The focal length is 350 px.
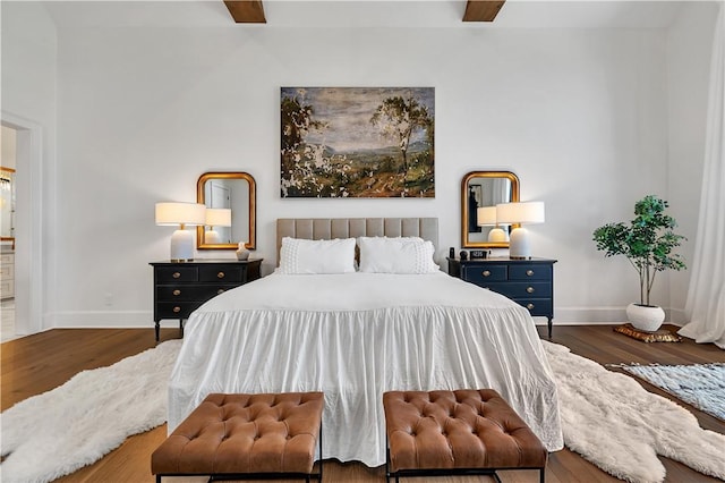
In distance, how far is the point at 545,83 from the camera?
4.15m

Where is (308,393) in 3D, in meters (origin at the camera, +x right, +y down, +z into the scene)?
(-0.22, 0.63, 1.44)

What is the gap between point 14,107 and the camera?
3.60m

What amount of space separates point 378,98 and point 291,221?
5.81 feet

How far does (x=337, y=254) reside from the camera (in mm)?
3338

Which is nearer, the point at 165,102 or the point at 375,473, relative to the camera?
the point at 375,473

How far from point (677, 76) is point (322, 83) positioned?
4149 mm

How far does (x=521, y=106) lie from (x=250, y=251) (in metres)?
3.65

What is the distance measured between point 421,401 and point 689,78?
195 inches

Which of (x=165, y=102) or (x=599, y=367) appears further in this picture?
(x=165, y=102)

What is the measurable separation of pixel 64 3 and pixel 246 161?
2.60 metres

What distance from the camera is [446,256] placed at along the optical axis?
13.5 ft

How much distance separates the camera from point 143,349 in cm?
325

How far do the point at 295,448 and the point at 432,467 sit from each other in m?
0.42

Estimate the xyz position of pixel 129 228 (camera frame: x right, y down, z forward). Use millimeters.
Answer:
(-2726, -153, 4062)

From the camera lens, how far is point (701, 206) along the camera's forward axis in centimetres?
362

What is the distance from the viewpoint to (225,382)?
1.68 m

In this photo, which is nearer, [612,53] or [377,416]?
[377,416]

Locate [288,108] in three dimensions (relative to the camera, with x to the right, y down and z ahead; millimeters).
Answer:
(-867, -1555, 4055)

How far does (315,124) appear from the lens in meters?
4.07

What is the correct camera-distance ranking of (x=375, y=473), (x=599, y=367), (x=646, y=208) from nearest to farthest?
1. (x=375, y=473)
2. (x=599, y=367)
3. (x=646, y=208)

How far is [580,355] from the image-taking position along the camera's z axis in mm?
3020

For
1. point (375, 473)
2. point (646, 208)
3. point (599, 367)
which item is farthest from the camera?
point (646, 208)
